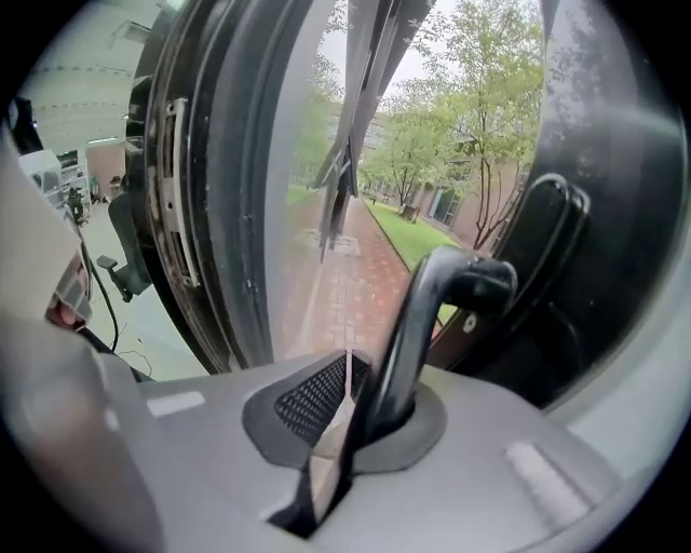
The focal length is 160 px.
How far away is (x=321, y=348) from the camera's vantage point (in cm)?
137.7

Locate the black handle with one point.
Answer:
[448,291]

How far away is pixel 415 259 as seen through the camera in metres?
3.302

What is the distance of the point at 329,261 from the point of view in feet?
8.573
